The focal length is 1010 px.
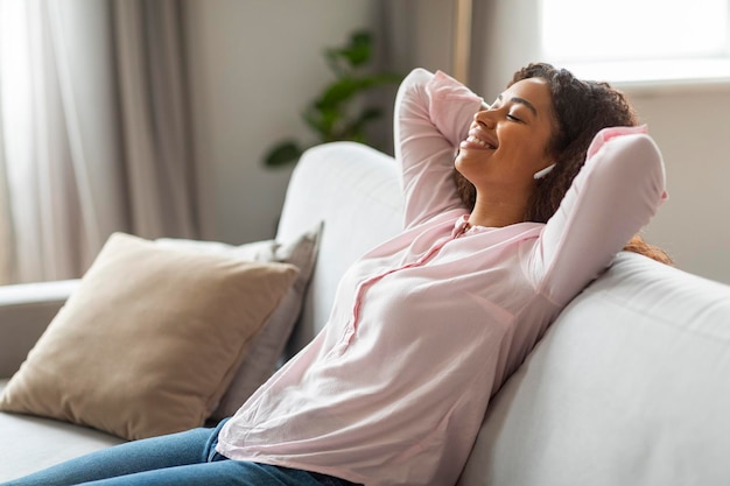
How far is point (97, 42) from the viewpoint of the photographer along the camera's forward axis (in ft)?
11.0

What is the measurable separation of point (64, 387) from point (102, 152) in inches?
57.8

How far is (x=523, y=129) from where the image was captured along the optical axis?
1.56m

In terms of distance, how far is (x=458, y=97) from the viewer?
191 centimetres

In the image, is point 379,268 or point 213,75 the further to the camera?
point 213,75

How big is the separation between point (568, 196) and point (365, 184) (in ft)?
3.09

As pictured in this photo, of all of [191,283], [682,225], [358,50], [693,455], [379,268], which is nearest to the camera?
[693,455]

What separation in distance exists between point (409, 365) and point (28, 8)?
2.34 meters

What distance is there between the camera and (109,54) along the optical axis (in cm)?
338

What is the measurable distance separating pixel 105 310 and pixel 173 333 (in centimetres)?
19

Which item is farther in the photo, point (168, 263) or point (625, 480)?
point (168, 263)

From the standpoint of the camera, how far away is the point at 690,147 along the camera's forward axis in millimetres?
2980

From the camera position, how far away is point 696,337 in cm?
117

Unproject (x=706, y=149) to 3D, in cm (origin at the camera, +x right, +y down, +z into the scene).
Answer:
(101, -28, 298)

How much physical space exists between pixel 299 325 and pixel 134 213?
1.36 m

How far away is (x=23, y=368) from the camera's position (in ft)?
7.18

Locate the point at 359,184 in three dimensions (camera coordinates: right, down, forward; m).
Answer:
(-0.01, -0.13, 2.26)

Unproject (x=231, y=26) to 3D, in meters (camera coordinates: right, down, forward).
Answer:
(-0.48, -0.77, 3.58)

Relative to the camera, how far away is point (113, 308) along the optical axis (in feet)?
7.11

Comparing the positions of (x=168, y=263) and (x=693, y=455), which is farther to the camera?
(x=168, y=263)

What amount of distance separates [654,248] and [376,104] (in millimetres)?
2388

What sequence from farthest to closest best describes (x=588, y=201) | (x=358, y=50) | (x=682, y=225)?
(x=358, y=50) > (x=682, y=225) > (x=588, y=201)

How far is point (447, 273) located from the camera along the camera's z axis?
1.51 metres
